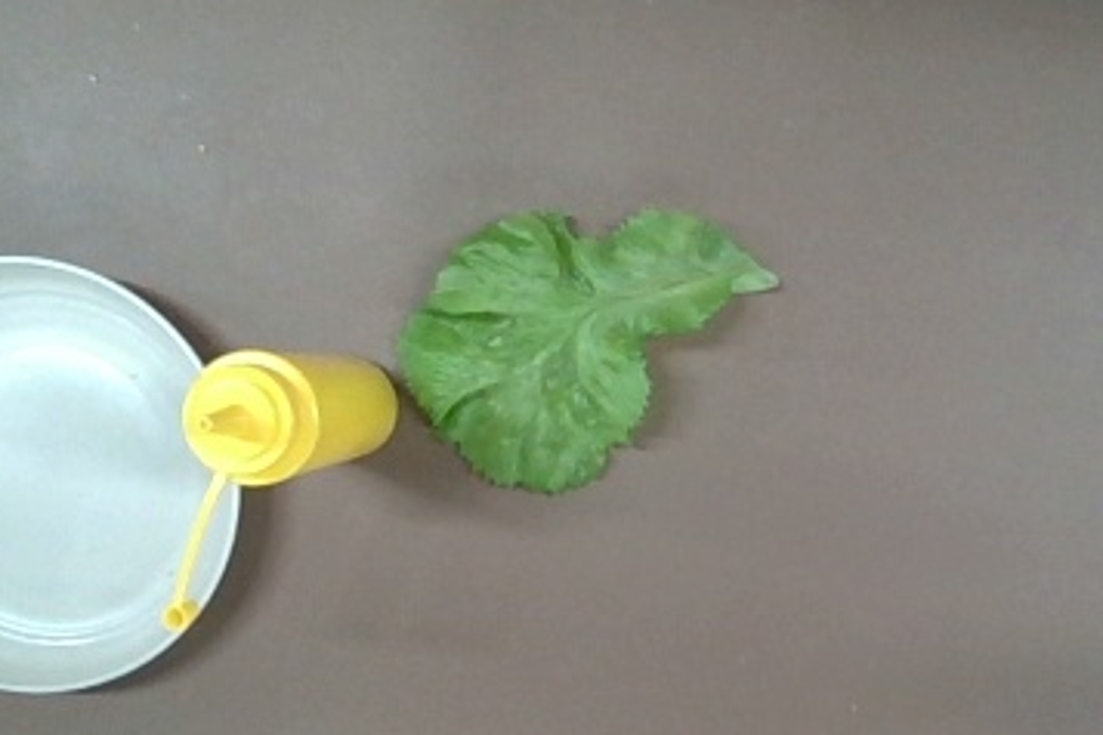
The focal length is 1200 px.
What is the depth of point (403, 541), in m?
0.56
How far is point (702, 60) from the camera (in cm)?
53.8
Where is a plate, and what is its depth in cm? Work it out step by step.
Location: (4, 474)
Endpoints: (9, 257), (9, 690)
Size in the image = 690 - 257 = 433 px
Actual size ≈ 19.8 cm
Depth = focal length * actual size / size in the image = 1200 * 19.8 / 433 = 54.9 cm
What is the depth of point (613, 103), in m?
0.54
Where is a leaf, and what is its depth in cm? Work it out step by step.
Location: (539, 319)
Endpoints: (453, 444), (666, 212)
Size in the image = sqrt((666 - 453)^2 + (444 - 212)^2) = 315 px
Actual size ≈ 14.3 cm
Depth = focal length * actual size / size in the image = 1200 * 14.3 / 315 = 54.5 cm
